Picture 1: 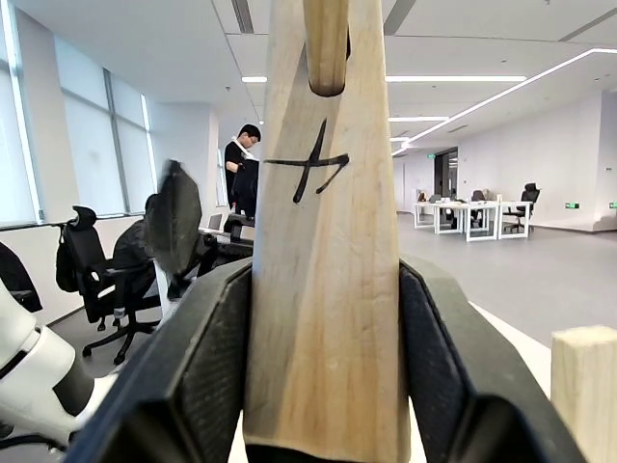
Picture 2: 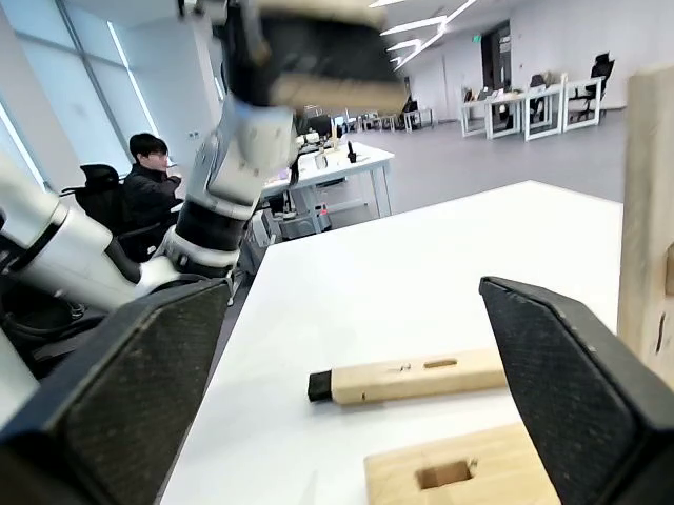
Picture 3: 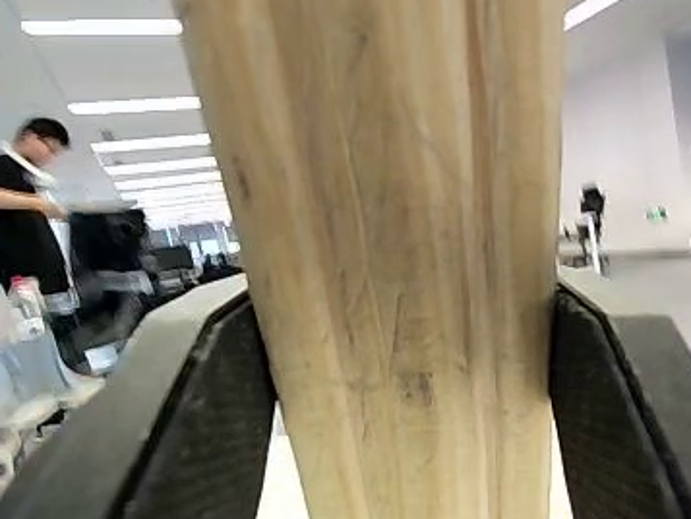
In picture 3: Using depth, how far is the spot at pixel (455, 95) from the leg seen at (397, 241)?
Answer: 2.0 centimeters.
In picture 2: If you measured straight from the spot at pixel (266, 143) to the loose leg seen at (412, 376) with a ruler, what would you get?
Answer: 23.9 centimeters.
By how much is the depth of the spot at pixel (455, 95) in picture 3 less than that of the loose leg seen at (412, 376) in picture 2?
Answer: 22.3 centimeters.
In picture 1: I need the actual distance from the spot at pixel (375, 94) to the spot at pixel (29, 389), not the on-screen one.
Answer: 33.2 centimeters.
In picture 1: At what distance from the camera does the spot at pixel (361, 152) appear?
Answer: 8.7 centimeters.
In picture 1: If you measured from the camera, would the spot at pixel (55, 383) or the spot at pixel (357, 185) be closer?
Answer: The spot at pixel (357, 185).
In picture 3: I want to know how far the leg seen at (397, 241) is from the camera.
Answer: 7.6 centimeters.
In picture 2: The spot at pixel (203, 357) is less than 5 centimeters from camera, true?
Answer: No.
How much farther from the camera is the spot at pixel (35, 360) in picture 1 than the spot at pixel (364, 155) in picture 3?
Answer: 16.6 centimeters.
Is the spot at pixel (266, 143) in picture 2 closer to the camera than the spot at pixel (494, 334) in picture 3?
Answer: No.
